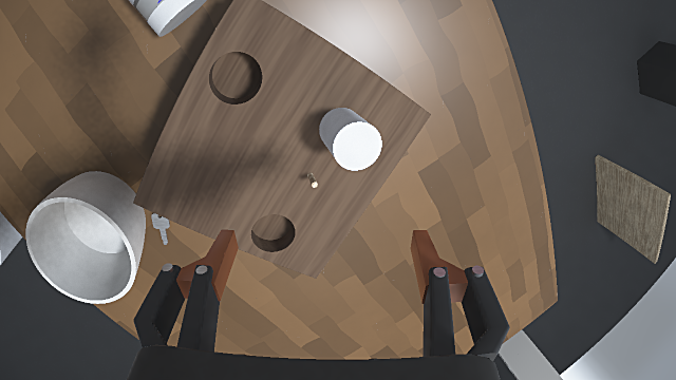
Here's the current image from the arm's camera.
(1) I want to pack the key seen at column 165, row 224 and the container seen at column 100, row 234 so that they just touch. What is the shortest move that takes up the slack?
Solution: 0.7 cm
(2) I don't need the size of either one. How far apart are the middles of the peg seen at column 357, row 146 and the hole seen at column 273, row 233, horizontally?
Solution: 10.4 cm
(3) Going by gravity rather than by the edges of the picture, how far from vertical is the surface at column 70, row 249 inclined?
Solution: 8°
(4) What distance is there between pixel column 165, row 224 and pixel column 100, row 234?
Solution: 8.0 cm
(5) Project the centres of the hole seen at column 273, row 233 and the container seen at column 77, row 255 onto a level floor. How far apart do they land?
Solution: 18.1 cm
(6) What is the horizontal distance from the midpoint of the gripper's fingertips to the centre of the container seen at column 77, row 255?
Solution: 21.1 cm
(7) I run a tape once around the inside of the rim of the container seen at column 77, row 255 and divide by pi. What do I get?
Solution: 10.6 cm
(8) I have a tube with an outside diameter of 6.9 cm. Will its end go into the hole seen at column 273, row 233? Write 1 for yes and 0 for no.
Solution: 0
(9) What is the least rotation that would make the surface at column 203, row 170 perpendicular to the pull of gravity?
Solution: 0°
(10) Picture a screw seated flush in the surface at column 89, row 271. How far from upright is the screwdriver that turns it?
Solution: 84°
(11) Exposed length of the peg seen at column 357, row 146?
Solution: 4.4 cm
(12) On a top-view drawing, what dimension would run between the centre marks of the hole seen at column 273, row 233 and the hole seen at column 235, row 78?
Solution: 13.0 cm
